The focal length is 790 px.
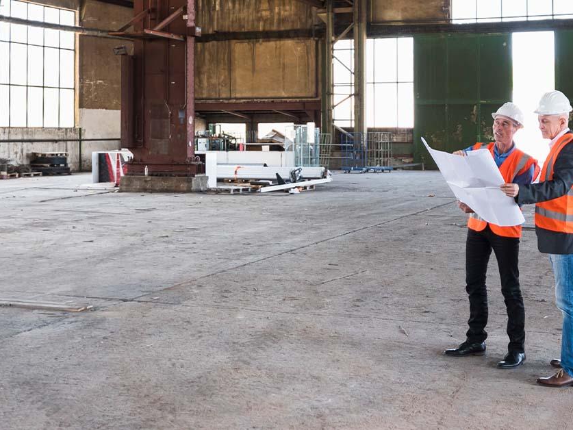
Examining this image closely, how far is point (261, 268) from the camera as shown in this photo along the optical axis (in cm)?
901

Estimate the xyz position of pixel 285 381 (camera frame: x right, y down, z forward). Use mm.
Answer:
(-8, 1000, 4743)

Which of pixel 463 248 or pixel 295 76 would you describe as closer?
pixel 463 248

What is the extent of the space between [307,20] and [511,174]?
33.5m

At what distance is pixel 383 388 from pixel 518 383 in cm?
83

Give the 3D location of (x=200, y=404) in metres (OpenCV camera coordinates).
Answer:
(-0.47, 1.04, 4.35)

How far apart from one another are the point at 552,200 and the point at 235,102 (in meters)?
34.9

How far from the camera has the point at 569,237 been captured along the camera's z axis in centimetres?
450

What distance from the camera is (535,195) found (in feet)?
14.6

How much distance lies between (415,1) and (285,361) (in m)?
32.8

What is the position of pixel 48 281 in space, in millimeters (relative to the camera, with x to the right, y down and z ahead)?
(-2493, 692, 8393)

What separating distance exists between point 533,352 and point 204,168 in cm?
1822

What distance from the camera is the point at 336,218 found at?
48.4 ft

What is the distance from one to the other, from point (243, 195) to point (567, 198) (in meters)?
16.4

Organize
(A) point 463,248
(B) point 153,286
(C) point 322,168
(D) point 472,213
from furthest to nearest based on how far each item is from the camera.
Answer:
(C) point 322,168
(A) point 463,248
(B) point 153,286
(D) point 472,213

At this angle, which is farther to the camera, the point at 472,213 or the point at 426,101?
the point at 426,101

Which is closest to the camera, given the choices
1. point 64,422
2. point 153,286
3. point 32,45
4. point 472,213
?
point 64,422

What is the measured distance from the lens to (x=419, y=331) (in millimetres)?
6015

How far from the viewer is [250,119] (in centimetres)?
4000

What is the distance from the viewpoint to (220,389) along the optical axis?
15.1 feet

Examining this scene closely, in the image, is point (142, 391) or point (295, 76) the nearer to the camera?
point (142, 391)

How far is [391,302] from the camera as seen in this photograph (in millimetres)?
7132

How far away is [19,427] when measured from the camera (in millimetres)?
3997
